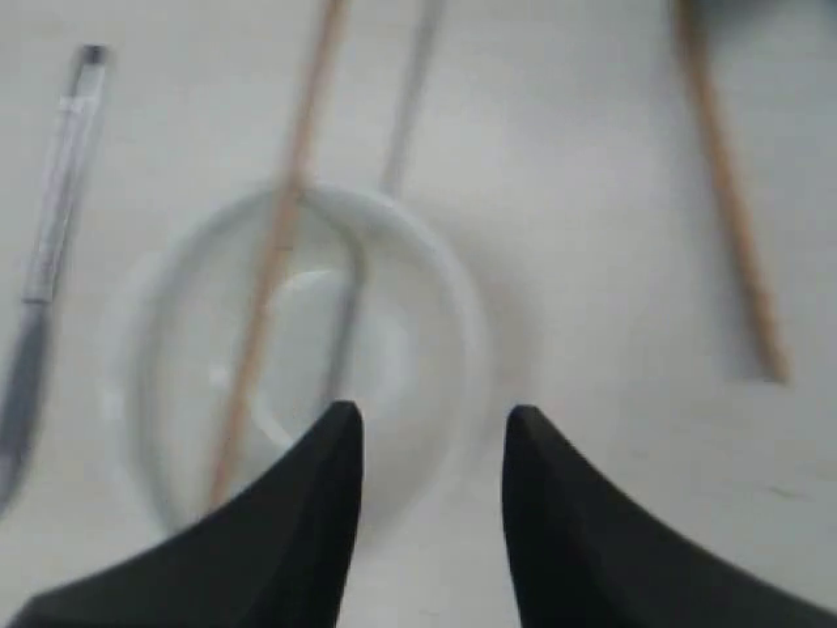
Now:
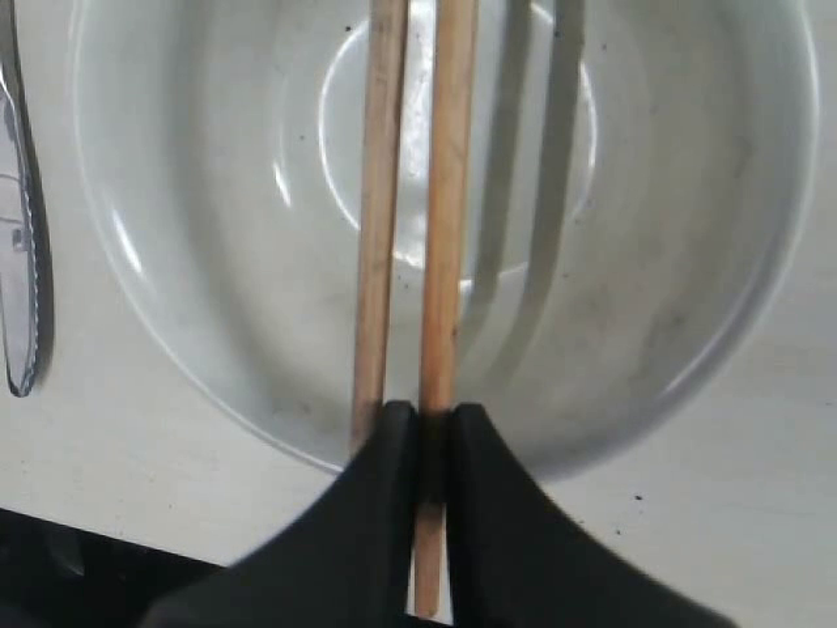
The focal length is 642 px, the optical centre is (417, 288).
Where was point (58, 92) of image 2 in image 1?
[65, 303]
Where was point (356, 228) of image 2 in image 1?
[261, 413]
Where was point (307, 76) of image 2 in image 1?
[239, 314]
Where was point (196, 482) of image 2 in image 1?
hidden
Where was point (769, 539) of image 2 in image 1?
out of view
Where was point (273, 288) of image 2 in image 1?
[198, 453]
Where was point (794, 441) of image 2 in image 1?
hidden
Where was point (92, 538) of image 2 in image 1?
out of view
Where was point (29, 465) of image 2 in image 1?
out of view
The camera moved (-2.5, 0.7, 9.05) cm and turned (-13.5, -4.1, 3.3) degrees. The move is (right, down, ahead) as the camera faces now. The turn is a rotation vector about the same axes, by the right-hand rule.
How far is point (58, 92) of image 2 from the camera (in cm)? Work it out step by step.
In image 1: (65, 303)
Lens distortion: small
Without the rotation = (65, 303) rotated by (13.5, 4.1, -3.3) degrees = (114, 171)
Disparity in y = 171 − 92 = 79 px
Pixels from centre = 171 − 288 = -117 px
Depth = (focal length × move down − pixels from centre × move ahead) ÷ disparity = (642 × 0.7 − (-117) × 9.05) ÷ 79 = (449.4 − (-1058.85)) ÷ 79 = 1508.25 ÷ 79 = 19.1 cm
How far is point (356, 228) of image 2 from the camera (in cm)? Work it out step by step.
In image 1: (261, 413)
Lens distortion: small
Without the rotation = (261, 413) rotated by (13.5, 4.1, -3.3) degrees = (314, 267)
Disparity in x = 314 − 356 = -42 px
Pixels from centre = 314 − 417 = -103 px
Depth = (focal length × move right − pixels from centre × move ahead) ÷ disparity = (642 × (-2.5) − (-103) × 9.05) ÷ (-42) = (-1605 − (-932.15)) ÷ (-42) = -672.85 ÷ (-42) = 16.0 cm
